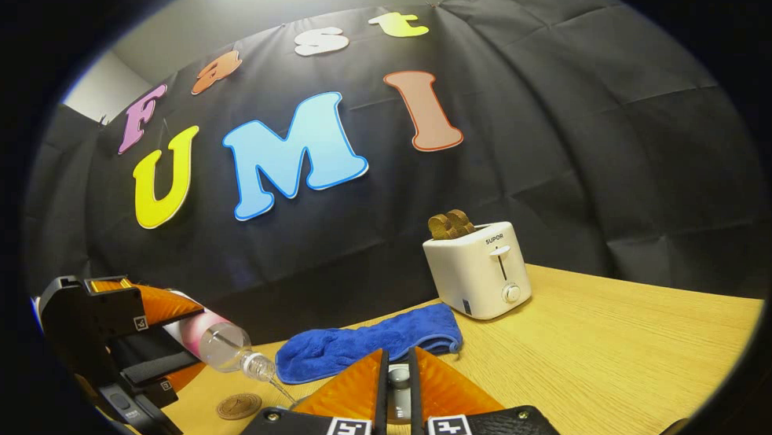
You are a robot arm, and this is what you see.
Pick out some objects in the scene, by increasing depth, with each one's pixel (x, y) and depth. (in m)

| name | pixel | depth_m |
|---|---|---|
| brown round coaster | [236, 407] | 0.237 |
| white toaster | [481, 274] | 0.365 |
| blue towel | [311, 355] | 0.374 |
| blue letter M | [316, 129] | 0.596 |
| brown letter I | [434, 132] | 0.648 |

